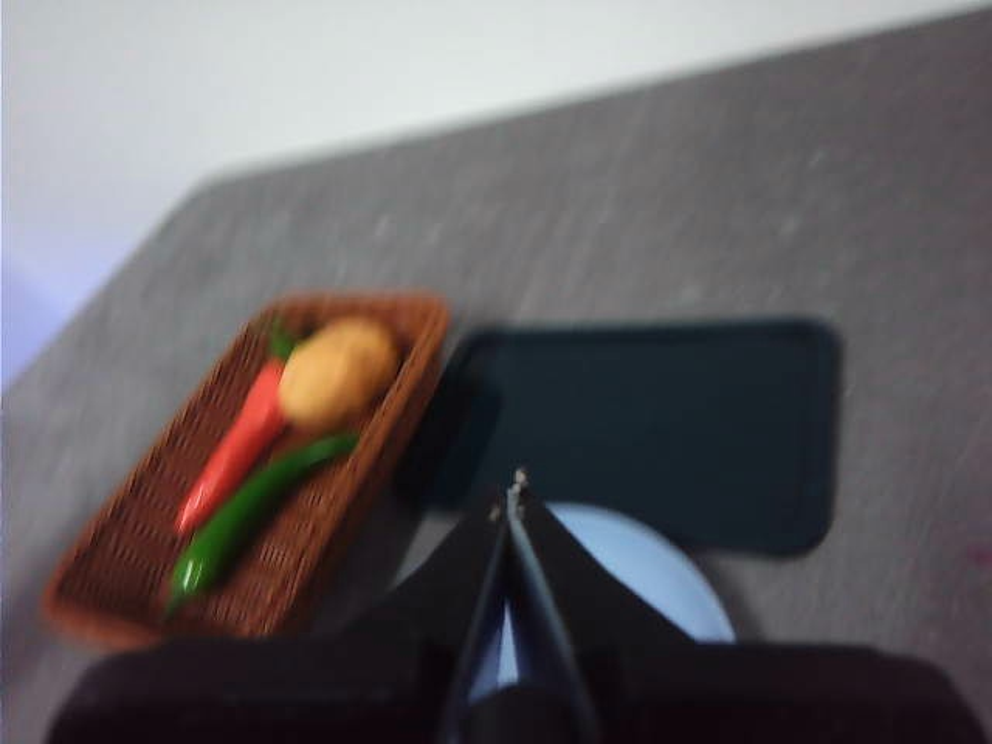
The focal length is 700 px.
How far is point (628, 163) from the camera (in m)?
0.64
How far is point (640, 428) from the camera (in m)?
0.43
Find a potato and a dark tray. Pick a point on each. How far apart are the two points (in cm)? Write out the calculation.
Potato: at (337, 371), depth ≈ 48.4 cm
Dark tray: at (651, 420), depth ≈ 43.3 cm
Gap across the image ≈ 21.0 cm
Depth gap = 48.4 - 43.3 = 5.1 cm
Distance = √(gap across the image² + depth gap²) = √(21.0² + 5.1²) = 21.6 cm
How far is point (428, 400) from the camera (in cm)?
50.4
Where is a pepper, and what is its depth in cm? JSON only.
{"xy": [256, 513], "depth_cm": 47.1}
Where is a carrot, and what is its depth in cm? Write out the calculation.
Pixel: (234, 447)
Opposite edges: (196, 527), (278, 388)
Span in the image = √((278 - 196)² + (527 - 388)²) = 161 px
Actual span ≈ 11.1 cm
Distance = focal length · actual span / span in the image = 700 · 11.1 / 161 = 48.3 cm
